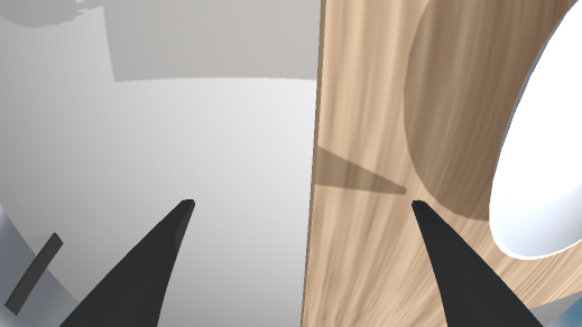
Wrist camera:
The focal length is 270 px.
[INFO] the bowl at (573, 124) vertical alignment error from the tool axis, hand camera (cm): 5.1 up
[INFO] the spot at (333, 160) ahead of fingertips along the approach axis (cm): 0.9
[INFO] pre-approach TCP alignment for the spot at (333, 160) (cm): 1.4 to the right, then 1.9 up
[INFO] the bowl lateral position vs fingertips (cm): 14.9 to the right
[INFO] the spot at (344, 165) L/R of the fingertips: right
[INFO] claw alignment to the spot at (396, 115) (cm): 3.9 to the right, then 4.3 up
[INFO] forward end effector travel left to the spot at (344, 165) (cm): 0.9
